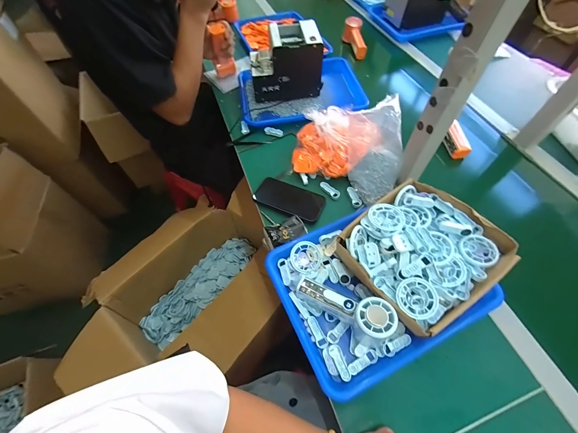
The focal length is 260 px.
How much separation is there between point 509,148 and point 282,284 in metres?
0.669

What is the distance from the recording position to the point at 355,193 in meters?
0.565

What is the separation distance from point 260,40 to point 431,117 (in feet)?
2.335

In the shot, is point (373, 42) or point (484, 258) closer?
point (484, 258)

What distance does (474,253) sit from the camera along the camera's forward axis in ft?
1.386

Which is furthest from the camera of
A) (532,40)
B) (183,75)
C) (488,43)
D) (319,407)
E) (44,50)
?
(532,40)

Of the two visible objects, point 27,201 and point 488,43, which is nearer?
point 488,43

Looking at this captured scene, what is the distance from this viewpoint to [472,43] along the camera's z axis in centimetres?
32.7

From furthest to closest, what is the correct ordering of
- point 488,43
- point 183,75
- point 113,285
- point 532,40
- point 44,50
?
point 532,40, point 44,50, point 113,285, point 183,75, point 488,43

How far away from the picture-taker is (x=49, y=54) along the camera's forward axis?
1.394 meters

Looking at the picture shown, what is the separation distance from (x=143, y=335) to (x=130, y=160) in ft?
2.559

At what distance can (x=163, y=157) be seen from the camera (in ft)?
2.812

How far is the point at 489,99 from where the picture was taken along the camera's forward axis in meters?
0.911

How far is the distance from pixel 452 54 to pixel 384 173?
24.3 centimetres

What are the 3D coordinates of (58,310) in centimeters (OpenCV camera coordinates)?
(-106.3, 43.3, 121.7)

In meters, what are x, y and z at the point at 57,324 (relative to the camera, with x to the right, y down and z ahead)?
(-1.076, 0.504, 1.225)

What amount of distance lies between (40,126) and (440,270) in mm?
1401

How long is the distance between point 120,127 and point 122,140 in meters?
0.056

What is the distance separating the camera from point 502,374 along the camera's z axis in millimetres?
401

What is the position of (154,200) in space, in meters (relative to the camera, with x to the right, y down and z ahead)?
(-0.716, -0.087, 1.404)

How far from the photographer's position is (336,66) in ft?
2.570

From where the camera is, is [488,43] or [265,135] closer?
[488,43]

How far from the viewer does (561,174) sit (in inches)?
22.98
